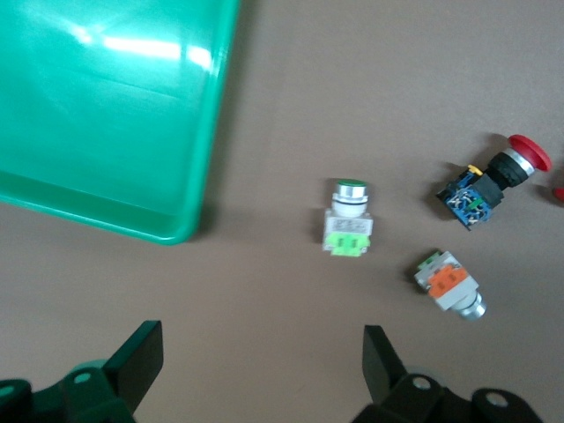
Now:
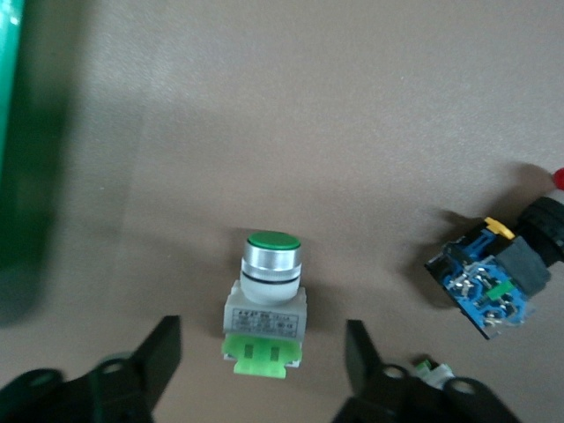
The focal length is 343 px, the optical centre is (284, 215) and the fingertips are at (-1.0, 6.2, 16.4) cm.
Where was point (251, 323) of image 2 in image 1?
[342, 226]
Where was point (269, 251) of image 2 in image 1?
[350, 187]
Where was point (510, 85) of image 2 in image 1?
[484, 89]
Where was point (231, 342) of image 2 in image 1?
[331, 237]
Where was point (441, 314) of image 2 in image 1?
[444, 223]
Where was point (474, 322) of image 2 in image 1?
[462, 221]
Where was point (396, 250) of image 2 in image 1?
[419, 187]
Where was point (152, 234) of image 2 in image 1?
[280, 181]
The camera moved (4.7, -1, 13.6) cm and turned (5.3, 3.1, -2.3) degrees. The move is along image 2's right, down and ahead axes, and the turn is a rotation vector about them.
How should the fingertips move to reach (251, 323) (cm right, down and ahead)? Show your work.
Match in image 1: (342, 226)
Lens distortion: small
With the camera's turn undone = (342, 226) rotated by (-5.3, -3.1, 2.3) degrees = (322, 260)
Disparity in x = 322 − 251 = 71 px
Pixels from centre = 322 − 284 = 38 px
Depth = (focal length × move right − pixels from centre × move ahead) / disparity = (343 × 4.7 − 38 × 13.6) / 71 = (1612.1 − 516.8) / 71 = 1095.3 / 71 = 15.4 cm
Right of the camera = (x − centre x) × depth / focal length = (251 − 284) × 15.4 / 343 = -1.5 cm
Down from the camera = (y − centre y) × depth / focal length = (323 − 215) × 15.4 / 343 = 4.8 cm
From the fingertips = (right, down, depth) − fingertips = (-1.5, 4.8, 15.4) − (-1.0, 6.2, 16.4) = (-0.5, -1.4, -1.0) cm
Between the fingers? maybe
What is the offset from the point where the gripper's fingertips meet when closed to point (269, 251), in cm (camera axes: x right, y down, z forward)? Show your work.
Match in image 1: (350, 187)
Lens distortion: small
With the camera's turn undone = (350, 187) rotated by (-5.3, -3.1, 2.3) degrees = (331, 221)
Disparity in x = 331 − 269 = 62 px
Pixels from centre = 331 − 284 = 47 px
Depth = (focal length × move right − pixels from centre × move ahead) / disparity = (343 × 4.7 − 47 × 13.6) / 62 = (1612.1 − 639.2) / 62 = 972.9 / 62 = 15.7 cm
Right of the camera = (x − centre x) × depth / focal length = (269 − 284) × 15.7 / 343 = -0.7 cm
Down from the camera = (y − centre y) × depth / focal length = (251 − 215) × 15.7 / 343 = 1.6 cm
From the fingertips = (right, down, depth) − fingertips = (-0.7, 1.6, 15.7) − (-1.0, 6.2, 16.4) = (0.3, -4.6, -0.7) cm
Between the fingers? no
